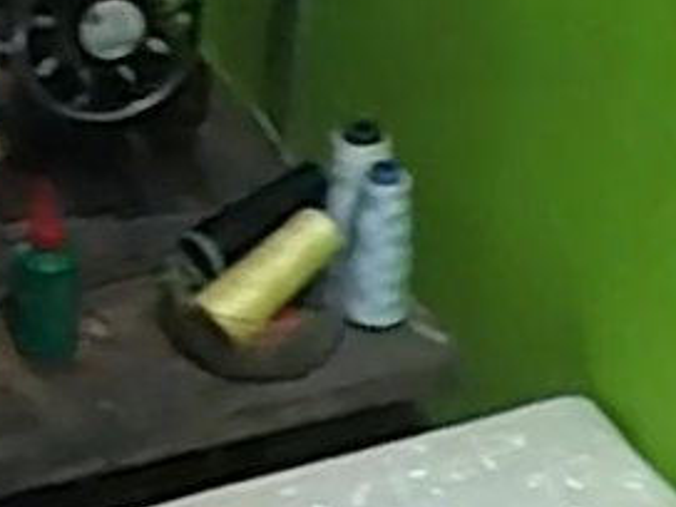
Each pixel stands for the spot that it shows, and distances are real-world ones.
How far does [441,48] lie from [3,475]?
0.462 m

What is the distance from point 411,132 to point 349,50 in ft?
0.274

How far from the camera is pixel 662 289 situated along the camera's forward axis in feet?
3.539

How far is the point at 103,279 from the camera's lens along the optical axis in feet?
3.914

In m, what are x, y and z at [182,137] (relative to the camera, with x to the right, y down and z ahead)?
(-0.120, -0.090, 1.314)

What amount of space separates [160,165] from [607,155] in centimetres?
38.9

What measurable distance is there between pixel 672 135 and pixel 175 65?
1.208ft

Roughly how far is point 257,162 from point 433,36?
0.183 m

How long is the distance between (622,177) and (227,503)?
13.05 inches

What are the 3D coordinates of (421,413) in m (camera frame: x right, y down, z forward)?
(0.052, 0.100, 1.067)

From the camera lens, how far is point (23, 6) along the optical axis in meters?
1.098

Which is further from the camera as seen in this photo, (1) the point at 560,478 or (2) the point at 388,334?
(2) the point at 388,334

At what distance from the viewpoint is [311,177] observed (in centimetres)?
116.3

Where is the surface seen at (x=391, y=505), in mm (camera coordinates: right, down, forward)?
(30, 145, 985)

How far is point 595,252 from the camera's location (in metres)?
1.161

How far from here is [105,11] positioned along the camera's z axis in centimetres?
110.8

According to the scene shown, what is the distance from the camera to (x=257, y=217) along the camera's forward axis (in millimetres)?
1138

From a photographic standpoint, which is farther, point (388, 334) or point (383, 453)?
point (388, 334)

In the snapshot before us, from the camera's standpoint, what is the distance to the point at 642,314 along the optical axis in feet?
3.664

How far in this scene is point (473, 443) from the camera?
3.428ft
